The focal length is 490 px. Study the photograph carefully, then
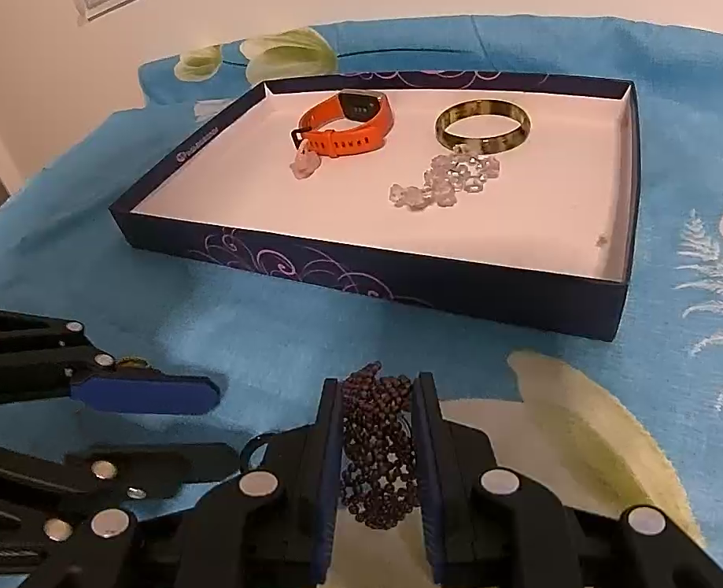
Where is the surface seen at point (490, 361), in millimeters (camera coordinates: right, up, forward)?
(49, -26, 178)

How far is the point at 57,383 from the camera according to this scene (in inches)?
6.45

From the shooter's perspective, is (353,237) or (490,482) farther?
(353,237)

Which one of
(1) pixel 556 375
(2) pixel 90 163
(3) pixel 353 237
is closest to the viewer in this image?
(1) pixel 556 375

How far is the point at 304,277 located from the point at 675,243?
0.180m

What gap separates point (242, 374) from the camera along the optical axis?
20.3 centimetres

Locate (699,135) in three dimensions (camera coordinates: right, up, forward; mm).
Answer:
(215, 99, 240)

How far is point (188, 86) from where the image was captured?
0.537m

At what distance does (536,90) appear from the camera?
286mm

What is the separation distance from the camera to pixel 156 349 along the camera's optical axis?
0.227 metres

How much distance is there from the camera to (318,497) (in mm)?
79

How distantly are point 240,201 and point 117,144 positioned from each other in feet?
0.867

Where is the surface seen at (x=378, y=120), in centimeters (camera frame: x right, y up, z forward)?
(1.1, 11.4, 30.4)

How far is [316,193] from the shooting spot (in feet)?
0.941

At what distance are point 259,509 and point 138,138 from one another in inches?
18.84

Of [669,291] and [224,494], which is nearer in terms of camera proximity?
[224,494]

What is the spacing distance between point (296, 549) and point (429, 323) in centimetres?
13.6

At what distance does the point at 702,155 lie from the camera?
0.228 meters

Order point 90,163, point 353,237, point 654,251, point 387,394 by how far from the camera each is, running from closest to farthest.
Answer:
point 387,394 < point 654,251 < point 353,237 < point 90,163

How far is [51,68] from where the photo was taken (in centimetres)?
69.9

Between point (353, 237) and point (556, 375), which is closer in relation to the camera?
point (556, 375)

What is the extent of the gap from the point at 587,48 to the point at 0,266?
20.85 inches

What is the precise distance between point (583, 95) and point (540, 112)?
32mm
